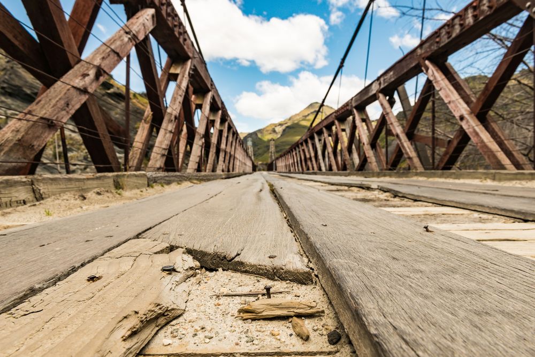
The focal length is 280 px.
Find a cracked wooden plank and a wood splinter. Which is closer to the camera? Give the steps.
Cracked wooden plank: at (238, 233), depth ≈ 37.1 cm
Wood splinter: at (277, 309), depth ≈ 27.2 cm
Compare the depths: 27.2 < 37.1
Closer: wood splinter
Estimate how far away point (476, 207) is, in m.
0.453
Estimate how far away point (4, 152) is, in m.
0.526
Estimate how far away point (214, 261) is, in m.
0.327
